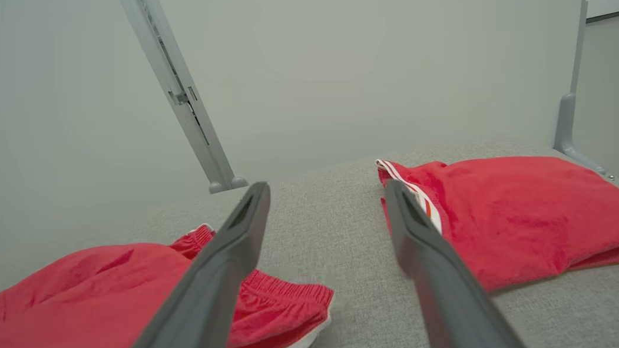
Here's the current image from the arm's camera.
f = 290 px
What is the distance between the camera and the spot at (8, 329)?
Answer: ~22.9 cm.
What's the as-the-crow-flies distance from the spot at (93, 6) to the spot at (539, 188)?
Answer: ~86.0 cm.
From the camera, how far is the spot at (327, 158)?
Answer: ~80.1 cm.
Which sits closer to the camera, the spot at (408, 237) or the spot at (2, 285), in this frame?
Answer: The spot at (408, 237).
the spot at (93, 6) or the spot at (193, 279) nearer to camera
Answer: The spot at (193, 279).
If I'm looking through this camera, how far away is the spot at (539, 188)?
Answer: ~25.5 cm.
